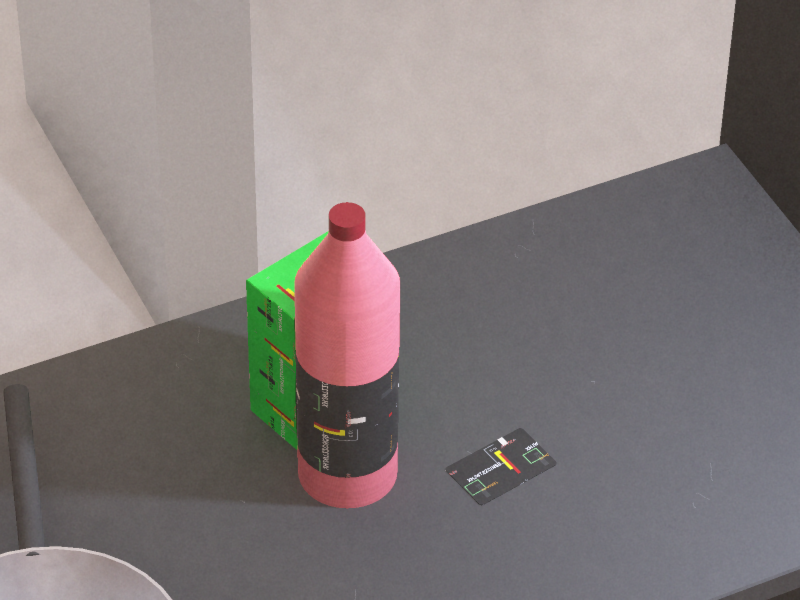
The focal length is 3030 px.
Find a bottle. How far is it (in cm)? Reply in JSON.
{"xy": [347, 365], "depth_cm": 252.4}
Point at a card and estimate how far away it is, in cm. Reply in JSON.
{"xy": [500, 466], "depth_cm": 268.6}
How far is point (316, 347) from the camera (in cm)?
252.0
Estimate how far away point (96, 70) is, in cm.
400.7
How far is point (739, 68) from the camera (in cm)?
291.8
